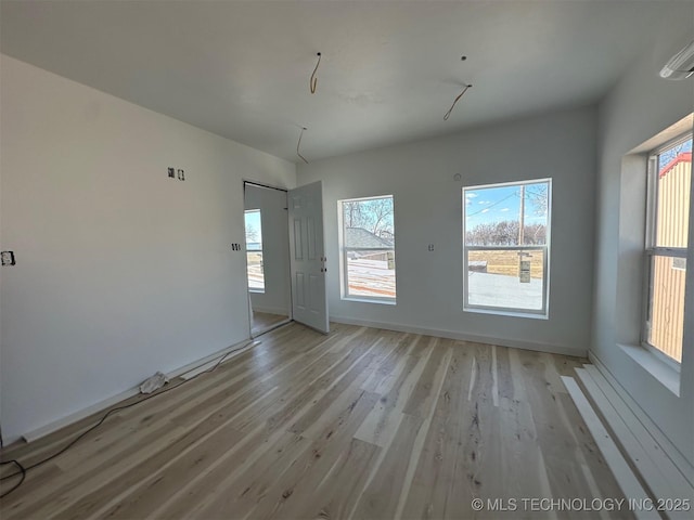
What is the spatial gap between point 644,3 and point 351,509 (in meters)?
3.13

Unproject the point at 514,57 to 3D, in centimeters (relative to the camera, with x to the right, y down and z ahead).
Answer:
(120, -145, 191)

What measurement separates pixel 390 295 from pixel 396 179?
169 centimetres

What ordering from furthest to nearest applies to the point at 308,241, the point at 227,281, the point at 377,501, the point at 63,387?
the point at 308,241, the point at 227,281, the point at 63,387, the point at 377,501

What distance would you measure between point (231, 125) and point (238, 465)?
3066 millimetres

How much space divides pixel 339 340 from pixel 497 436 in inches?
82.6

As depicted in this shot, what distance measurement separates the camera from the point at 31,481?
1535mm

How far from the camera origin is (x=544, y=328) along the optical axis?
3029mm

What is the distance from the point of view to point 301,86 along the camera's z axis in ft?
7.23

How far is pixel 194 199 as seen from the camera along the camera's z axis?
9.61ft

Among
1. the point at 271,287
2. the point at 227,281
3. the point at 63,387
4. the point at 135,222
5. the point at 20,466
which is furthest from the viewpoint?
the point at 271,287

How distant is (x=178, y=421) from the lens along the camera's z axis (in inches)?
79.3

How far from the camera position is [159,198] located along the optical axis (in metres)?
2.61

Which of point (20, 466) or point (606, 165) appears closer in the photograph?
point (20, 466)

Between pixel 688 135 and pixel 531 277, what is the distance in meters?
1.76

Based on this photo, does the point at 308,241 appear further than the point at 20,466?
Yes

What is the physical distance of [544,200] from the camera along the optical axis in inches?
119

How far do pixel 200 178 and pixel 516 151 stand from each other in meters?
3.58

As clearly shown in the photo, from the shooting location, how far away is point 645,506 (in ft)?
4.20

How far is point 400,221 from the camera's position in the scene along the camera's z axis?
3717 millimetres

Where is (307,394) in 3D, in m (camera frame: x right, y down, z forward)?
(-0.34, 1.17, 2.32)

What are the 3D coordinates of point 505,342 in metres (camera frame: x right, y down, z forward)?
(1.92, 1.00, 3.22)

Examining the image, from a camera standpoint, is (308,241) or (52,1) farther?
(308,241)
